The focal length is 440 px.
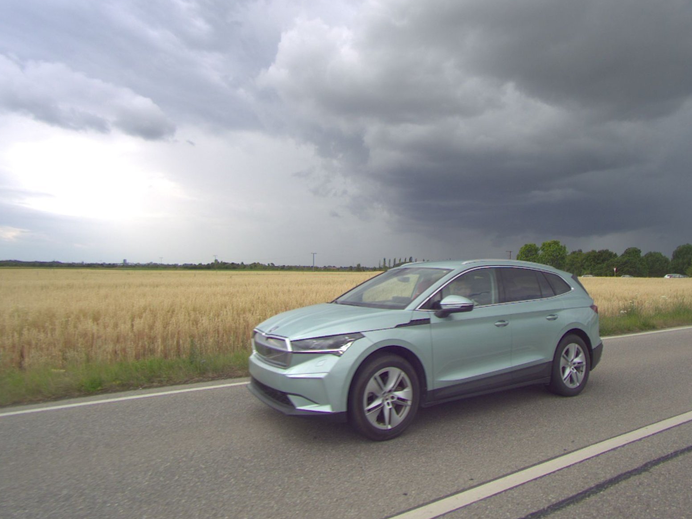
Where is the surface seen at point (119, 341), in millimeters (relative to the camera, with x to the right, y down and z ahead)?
(-3744, 1303, 7404)

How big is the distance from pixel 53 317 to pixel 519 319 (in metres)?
7.35

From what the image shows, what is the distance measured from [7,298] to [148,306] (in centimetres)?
337

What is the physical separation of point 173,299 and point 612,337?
25.7 feet

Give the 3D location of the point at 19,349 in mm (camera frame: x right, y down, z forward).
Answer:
(-4841, 1280, 6711)

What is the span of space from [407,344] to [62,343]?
5699 millimetres

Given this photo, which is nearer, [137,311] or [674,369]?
[674,369]

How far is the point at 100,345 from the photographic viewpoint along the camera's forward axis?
700 cm

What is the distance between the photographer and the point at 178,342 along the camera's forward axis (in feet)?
24.6

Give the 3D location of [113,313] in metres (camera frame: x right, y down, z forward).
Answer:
(-4.30, 0.96, 8.30)

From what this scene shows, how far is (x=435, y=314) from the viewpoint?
4360mm

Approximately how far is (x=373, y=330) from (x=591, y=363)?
3.11 metres

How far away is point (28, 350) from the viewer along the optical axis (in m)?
6.76

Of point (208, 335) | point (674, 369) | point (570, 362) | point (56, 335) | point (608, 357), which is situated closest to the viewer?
point (570, 362)

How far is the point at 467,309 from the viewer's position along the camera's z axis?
4499 millimetres

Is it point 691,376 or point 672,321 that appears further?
point 672,321

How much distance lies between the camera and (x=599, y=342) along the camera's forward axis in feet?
18.5

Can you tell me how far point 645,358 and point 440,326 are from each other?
5221 millimetres

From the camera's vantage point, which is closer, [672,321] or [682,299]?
[672,321]

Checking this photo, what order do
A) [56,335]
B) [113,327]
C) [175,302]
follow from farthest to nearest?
1. [175,302]
2. [113,327]
3. [56,335]

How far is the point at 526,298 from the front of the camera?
15.1ft

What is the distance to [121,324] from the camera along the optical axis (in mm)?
7644

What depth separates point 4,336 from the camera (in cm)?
684
